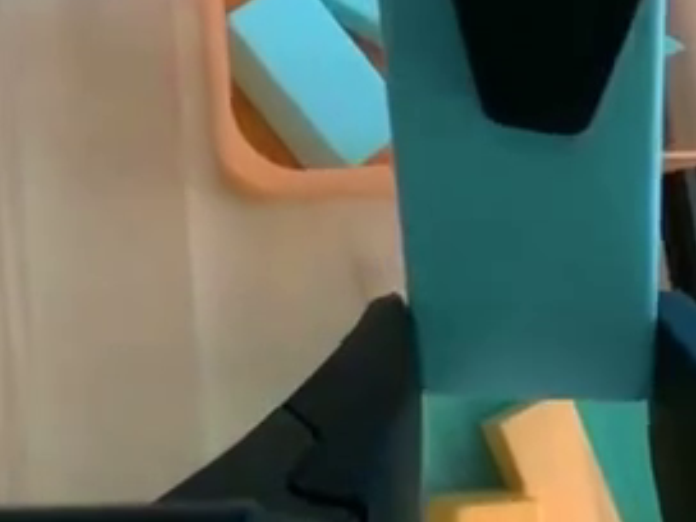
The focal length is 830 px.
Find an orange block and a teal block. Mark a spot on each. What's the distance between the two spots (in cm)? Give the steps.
Orange block: at (536, 436), depth ≈ 27.2 cm
Teal block: at (528, 205), depth ≈ 9.0 cm
Offset in the image plane ≈ 8.1 cm
Depth offset = 27.2 - 9.0 = 18.2 cm
Total distance = sqrt(offset in the image plane^2 + depth offset^2) = sqrt(8.1^2 + 18.2^2) = 19.9 cm
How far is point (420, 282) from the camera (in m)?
0.094
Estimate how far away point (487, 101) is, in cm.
8.5
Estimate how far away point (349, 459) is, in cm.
6.5
